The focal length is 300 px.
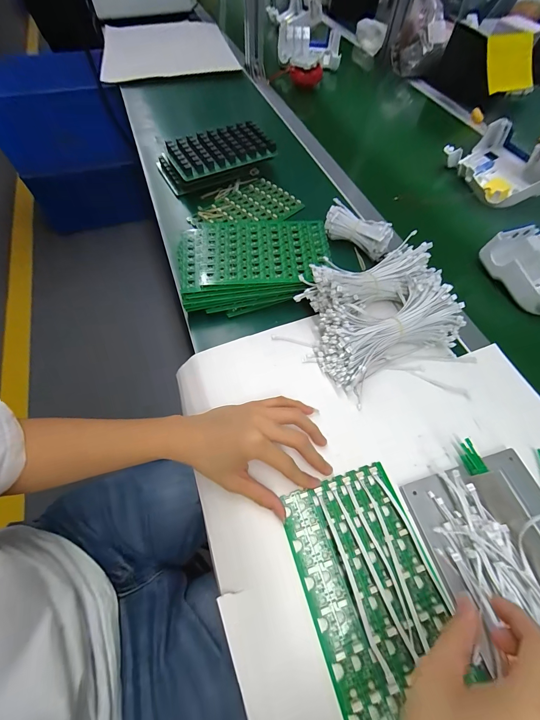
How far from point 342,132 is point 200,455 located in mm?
1201

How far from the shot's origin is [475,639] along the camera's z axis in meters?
0.199

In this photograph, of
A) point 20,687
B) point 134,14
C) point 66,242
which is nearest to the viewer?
point 20,687

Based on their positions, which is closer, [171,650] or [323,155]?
[171,650]

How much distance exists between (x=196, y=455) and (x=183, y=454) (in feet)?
0.055

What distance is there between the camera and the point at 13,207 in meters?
1.623

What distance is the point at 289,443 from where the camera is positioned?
0.994ft

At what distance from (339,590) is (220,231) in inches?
18.04

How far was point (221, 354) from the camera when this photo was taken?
0.401 meters

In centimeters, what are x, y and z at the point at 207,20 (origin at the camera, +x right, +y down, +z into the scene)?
(-21.4, -116.6, 102.2)

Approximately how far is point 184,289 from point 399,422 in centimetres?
32.2

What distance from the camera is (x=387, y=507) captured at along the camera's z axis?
1.007ft

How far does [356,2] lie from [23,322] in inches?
83.49

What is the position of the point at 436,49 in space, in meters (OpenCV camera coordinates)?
(0.429, -0.800, 0.767)

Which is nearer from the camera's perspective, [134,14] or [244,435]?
[244,435]

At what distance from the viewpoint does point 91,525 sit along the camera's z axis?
1.358 feet

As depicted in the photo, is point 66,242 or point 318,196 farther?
point 66,242

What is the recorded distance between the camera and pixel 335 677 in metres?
0.246

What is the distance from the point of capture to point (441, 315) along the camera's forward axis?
0.372 metres

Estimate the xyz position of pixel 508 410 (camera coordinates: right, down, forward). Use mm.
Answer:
(287, 61, 358)

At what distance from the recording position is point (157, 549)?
454mm

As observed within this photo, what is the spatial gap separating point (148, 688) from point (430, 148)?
1450 millimetres

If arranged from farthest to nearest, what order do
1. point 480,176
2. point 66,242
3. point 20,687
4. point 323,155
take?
point 66,242 > point 323,155 > point 480,176 > point 20,687
